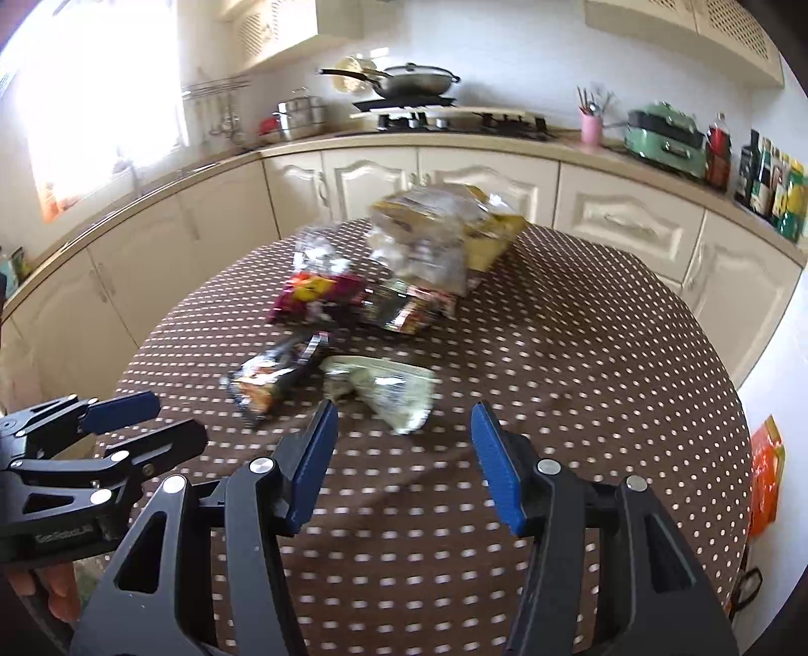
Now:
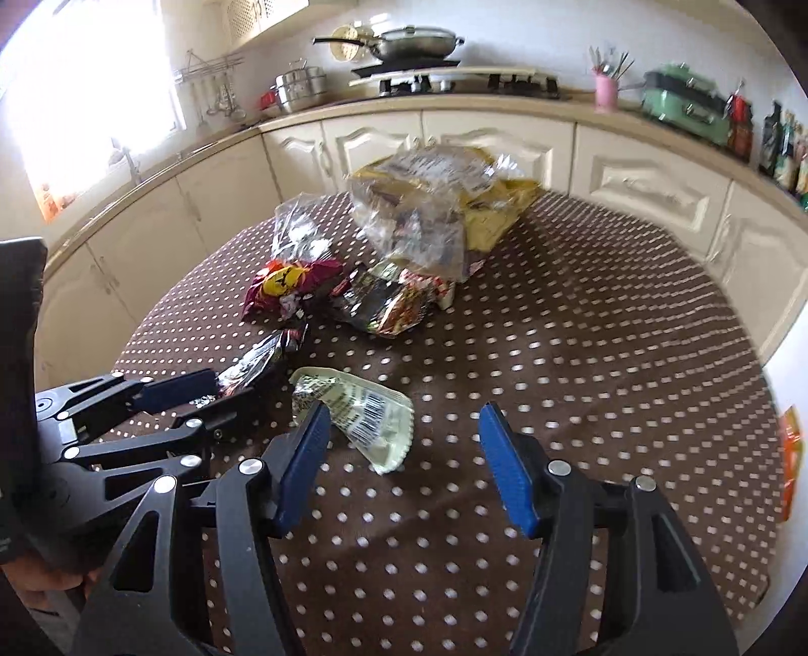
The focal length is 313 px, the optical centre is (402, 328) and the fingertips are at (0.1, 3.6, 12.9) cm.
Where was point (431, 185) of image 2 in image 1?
[438, 216]
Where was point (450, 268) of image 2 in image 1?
[453, 284]
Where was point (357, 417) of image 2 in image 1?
[382, 392]
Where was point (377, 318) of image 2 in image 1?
[392, 321]
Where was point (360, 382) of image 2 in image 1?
[386, 365]
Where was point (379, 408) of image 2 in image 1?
[402, 384]
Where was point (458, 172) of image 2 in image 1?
[459, 207]
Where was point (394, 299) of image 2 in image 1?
[405, 308]
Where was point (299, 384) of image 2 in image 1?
[330, 368]
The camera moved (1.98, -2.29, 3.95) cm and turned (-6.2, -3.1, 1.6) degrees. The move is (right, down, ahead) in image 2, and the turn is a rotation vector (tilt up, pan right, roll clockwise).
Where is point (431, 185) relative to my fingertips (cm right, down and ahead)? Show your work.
Same point in image 1: (438, 216)
Lens distortion: small
Corrected for the turn = (438, 216) rotated by (6.2, 3.1, -1.6) degrees = (454, 174)
Shift in x = 454 - 431 = 23 px
Pixels from centre = 454 - 402 = 52 px
Depth = (focal length * move right - pixels from centre * move ahead) / shift = (313 * 1.98 - 52 * 3.95) / 23 = (619.74 - 205.4) / 23 = 414.34 / 23 = 18.0 cm
Right of the camera: about 1.8 cm
Down from the camera: about -9.0 cm
Offset = (right, down, depth) - fingertips = (1.8, -9.0, 18.0) - (0.1, 3.6, 12.9) = (1.7, -12.6, 5.1) cm
Between the fingers? no
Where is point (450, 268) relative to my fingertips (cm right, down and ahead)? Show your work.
Same point in image 1: (453, 284)
Lens distortion: small
Corrected for the turn = (453, 284) rotated by (6.2, 3.1, -1.6) degrees = (470, 246)
Shift in y = 246 - 268 = -22 px
Pixels from centre = 246 - 328 = -82 px
Depth = (focal length * move down - pixels from centre * move ahead) / shift = (313 * (-2.29) - (-82) * 3.95) / (-22) = (-716.77 - (-323.9)) / (-22) = -392.87 / (-22) = 17.9 cm
Right of the camera = (x - centre x) * depth / focal length = (450 - 402) * 17.9 / 313 = 2.7 cm
Down from the camera = (y - centre y) * depth / focal length = (268 - 328) * 17.9 / 313 = -3.4 cm
Offset = (right, down, depth) - fingertips = (2.7, -3.4, 17.9) - (0.1, 3.6, 12.9) = (2.6, -7.0, 5.0) cm
Between the fingers? no
